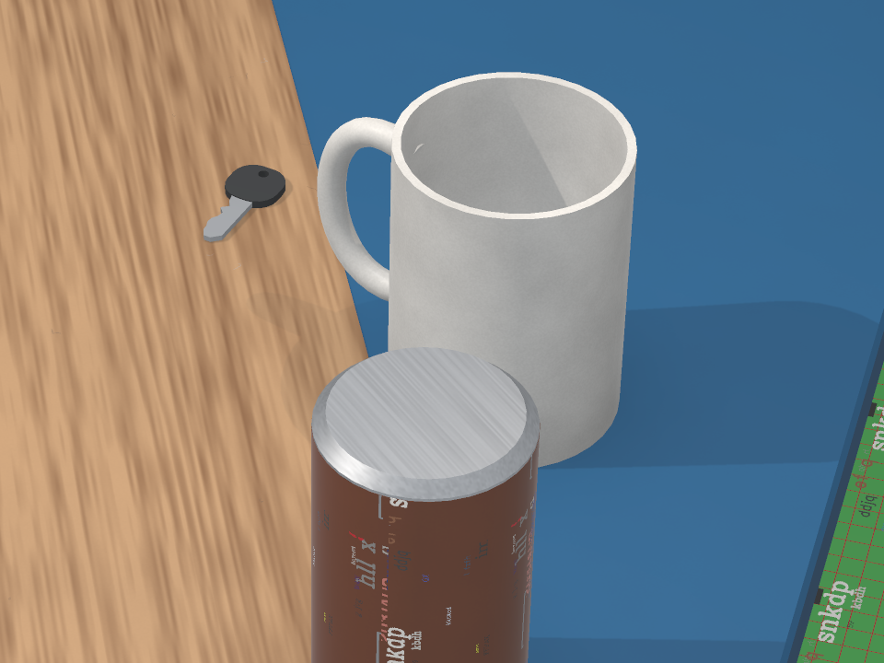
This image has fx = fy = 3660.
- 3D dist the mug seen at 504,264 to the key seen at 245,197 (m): 0.2
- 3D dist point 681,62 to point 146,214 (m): 0.2
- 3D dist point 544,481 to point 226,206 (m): 0.2
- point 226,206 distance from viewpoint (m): 1.3
